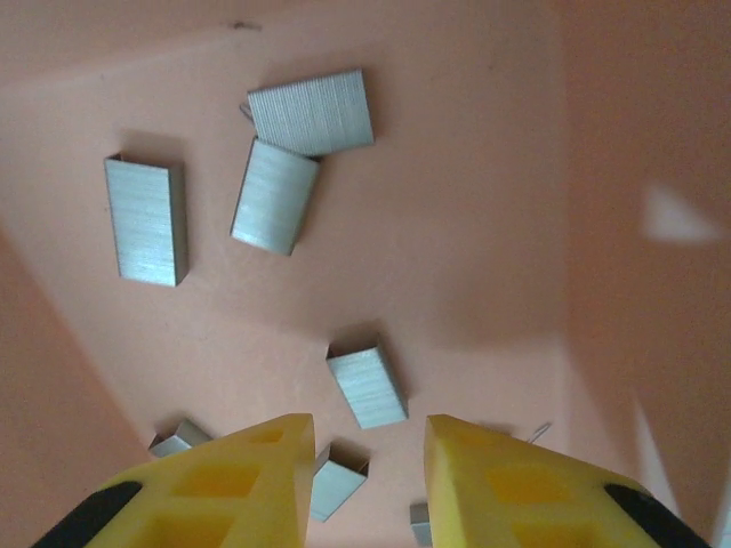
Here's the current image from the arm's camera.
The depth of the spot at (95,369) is 0.117 meters.
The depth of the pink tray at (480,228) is 0.090 meters.
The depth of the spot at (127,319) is 0.108 meters.
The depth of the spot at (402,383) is 0.113 meters.
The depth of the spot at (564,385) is 0.110 meters.
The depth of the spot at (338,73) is 0.072 meters.
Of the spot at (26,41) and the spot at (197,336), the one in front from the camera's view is the spot at (26,41).
